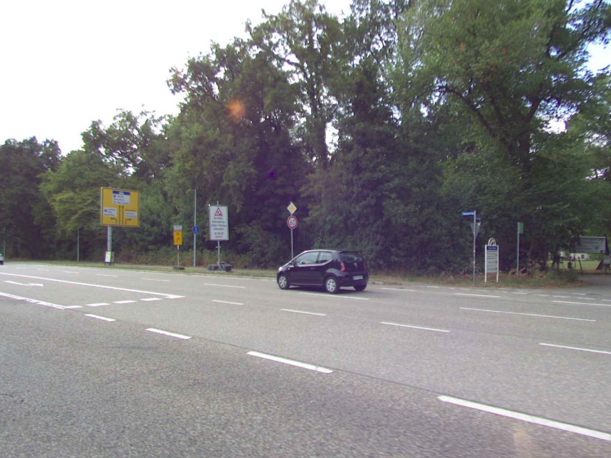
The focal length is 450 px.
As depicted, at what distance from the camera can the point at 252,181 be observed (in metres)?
30.6

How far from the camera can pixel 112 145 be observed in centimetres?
5644

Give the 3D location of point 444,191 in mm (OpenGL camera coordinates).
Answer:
(8460, 2245, -26710)

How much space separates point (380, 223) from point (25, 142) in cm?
6912

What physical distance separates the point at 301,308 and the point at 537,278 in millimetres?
15712

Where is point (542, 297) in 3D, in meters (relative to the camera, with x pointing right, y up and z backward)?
(7.19, -2.03, -13.01)

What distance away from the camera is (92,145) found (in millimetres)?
56821

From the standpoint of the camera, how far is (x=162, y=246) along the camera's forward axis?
43.9 metres

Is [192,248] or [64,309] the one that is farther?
[192,248]

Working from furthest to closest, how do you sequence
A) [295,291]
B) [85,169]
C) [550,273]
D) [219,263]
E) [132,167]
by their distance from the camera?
[132,167] → [85,169] → [219,263] → [550,273] → [295,291]

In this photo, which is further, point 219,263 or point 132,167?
point 132,167

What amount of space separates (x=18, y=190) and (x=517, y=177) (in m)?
67.2

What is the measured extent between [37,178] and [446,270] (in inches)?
2465

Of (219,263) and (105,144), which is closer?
(219,263)

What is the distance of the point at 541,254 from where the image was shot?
26.0m

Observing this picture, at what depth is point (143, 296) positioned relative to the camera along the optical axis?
47.3 ft

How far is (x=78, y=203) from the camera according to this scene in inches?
2017

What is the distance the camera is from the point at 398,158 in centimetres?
2506

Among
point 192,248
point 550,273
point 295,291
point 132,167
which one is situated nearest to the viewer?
point 295,291

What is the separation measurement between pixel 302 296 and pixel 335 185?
11267 millimetres

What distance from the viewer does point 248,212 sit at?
33759mm

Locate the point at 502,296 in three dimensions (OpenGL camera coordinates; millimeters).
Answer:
(6054, -2026, -13266)

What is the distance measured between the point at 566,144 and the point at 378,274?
18.0m
